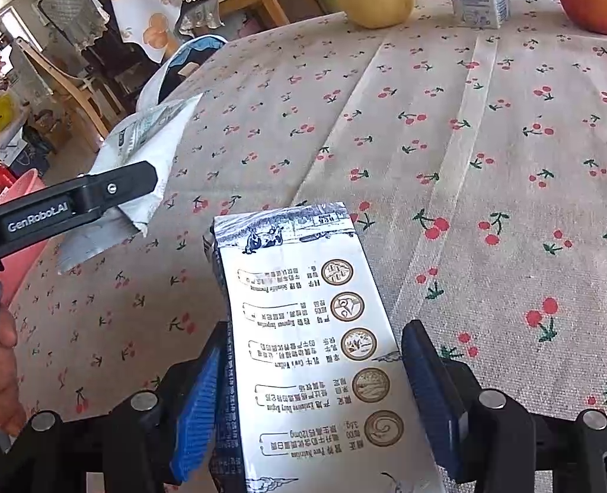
Tell me which of the spot at pixel (116, 84) and the spot at pixel (159, 256) sits nearer to the lens.
Answer: the spot at pixel (159, 256)
Tell me which of the spot at pixel (32, 143) and the spot at pixel (355, 193) sits nearer to the lens.
Answer: the spot at pixel (355, 193)
Tell me which of the spot at pixel (573, 67) and the spot at pixel (50, 179) sits nearer to the lens.
Answer: the spot at pixel (573, 67)
